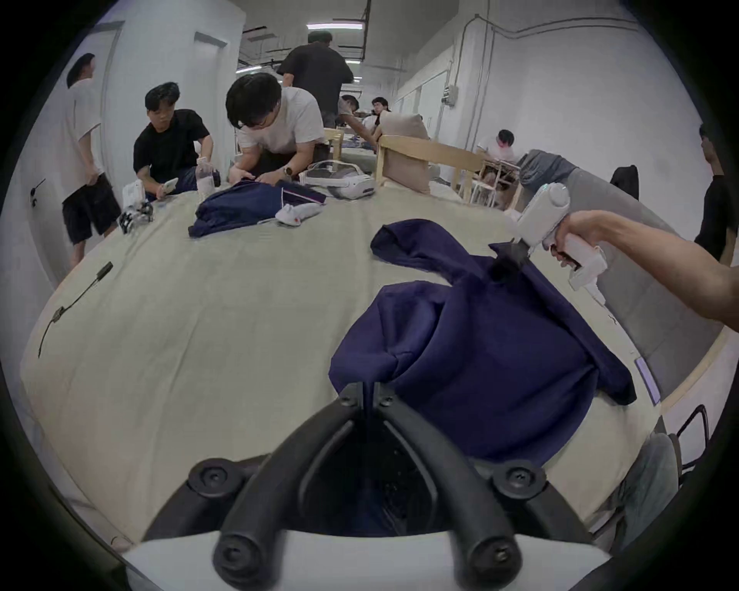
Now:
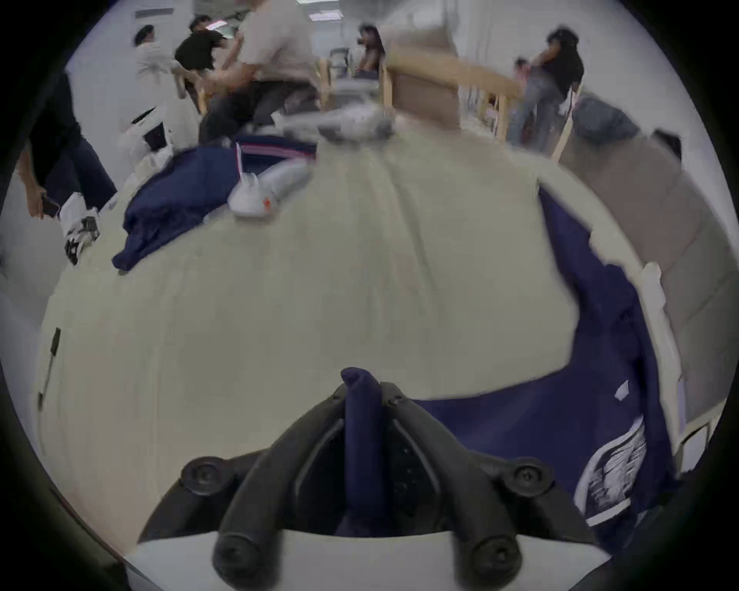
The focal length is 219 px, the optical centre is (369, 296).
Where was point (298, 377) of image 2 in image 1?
[303, 277]
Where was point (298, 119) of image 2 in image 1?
[315, 179]
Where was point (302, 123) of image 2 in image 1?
[318, 182]
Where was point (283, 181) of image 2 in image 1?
[306, 213]
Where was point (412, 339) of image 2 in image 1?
[356, 272]
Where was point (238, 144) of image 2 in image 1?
[282, 188]
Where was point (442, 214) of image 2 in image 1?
hidden
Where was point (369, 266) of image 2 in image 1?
[343, 249]
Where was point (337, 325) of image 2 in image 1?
[324, 264]
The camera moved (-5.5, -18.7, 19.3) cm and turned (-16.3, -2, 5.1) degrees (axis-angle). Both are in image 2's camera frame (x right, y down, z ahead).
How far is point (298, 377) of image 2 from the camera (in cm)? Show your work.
Same point in image 1: (303, 277)
Lens distortion: small
With the camera's turn undone = (303, 277) rotated by (16.3, 2, -5.1) degrees = (303, 218)
Disparity in y = 218 - 377 = -159 px
Pixels from centre = 218 - 296 = -78 px
Depth = (focal length · move down - pixels from centre · move ahead) / disparity = (219 · (-18.7) - (-78) · 19.3) / (-159) = (-4095.3 - (-1505.4)) / (-159) = -2589.9 / (-159) = 16.3 cm
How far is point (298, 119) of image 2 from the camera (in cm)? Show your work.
Same point in image 1: (315, 179)
Lens distortion: too large to triangulate
Depth by eye ≈ 36.5 cm
